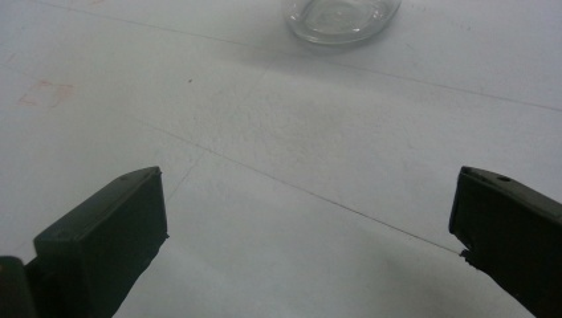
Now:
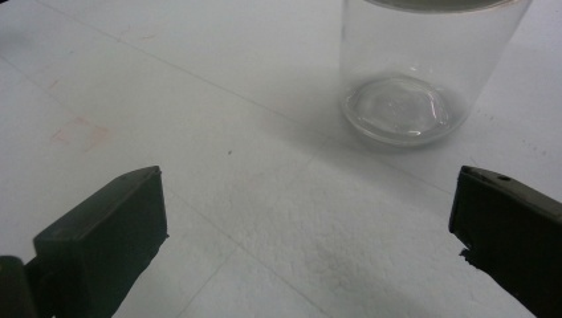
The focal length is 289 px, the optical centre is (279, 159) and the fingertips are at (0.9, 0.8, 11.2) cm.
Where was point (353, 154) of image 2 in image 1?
[302, 60]
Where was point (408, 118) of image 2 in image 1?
[349, 20]
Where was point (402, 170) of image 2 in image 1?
[348, 65]
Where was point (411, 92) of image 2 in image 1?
[351, 3]
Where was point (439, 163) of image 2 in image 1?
[379, 53]
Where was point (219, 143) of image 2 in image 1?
[179, 76]
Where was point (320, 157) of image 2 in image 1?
[272, 68]
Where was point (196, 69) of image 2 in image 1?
[150, 20]
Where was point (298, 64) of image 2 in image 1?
out of view
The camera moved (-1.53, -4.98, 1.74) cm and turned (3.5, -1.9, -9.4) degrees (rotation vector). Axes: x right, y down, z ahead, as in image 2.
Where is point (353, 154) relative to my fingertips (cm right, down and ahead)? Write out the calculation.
In image 1: (302, 60)
Lens distortion: small
Without the rotation = (302, 60) rotated by (-3.5, 1.9, 9.4) degrees = (325, 85)
Parallax in y = 85 − 154 = -69 px
Pixels from centre = 85 − 159 = -74 px
Depth = (focal length × move down − pixels from centre × move ahead) / parallax = (289 × (-4.98) − (-74) × 1.74) / (-69) = (-1439.22 − (-128.76)) / (-69) = -1310.46 / (-69) = 19.0 cm
Right of the camera = (x − centre x) × depth / focal length = (353 − 279) × 19.0 / 289 = 4.9 cm
Down from the camera = (y − centre y) × depth / focal length = (154 − 159) × 19.0 / 289 = -0.3 cm
Offset = (right, down, depth) − fingertips = (4.9, -0.3, 19.0) − (0.9, 0.8, 11.2) = (4.0, -1.1, 7.8) cm
Between the fingers? no
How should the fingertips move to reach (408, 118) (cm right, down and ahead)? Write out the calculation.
In image 1: (349, 20)
Lens distortion: small
Without the rotation = (349, 20) rotated by (-3.5, 1.9, 9.4) degrees = (377, 54)
Parallax in y = 54 − 118 = -64 px
Pixels from centre = 54 − 159 = -105 px
Depth = (focal length × move down − pixels from centre × move ahead) / parallax = (289 × (-4.98) − (-105) × 1.74) / (-64) = (-1439.22 − (-182.7)) / (-64) = -1256.52 / (-64) = 19.6 cm
Right of the camera = (x − centre x) × depth / focal length = (408 − 279) × 19.6 / 289 = 8.7 cm
Down from the camera = (y − centre y) × depth / focal length = (118 − 159) × 19.6 / 289 = -2.8 cm
Offset = (right, down, depth) − fingertips = (8.7, -2.8, 19.6) − (0.9, 0.8, 11.2) = (7.8, -3.6, 8.4) cm
Between the fingers? no
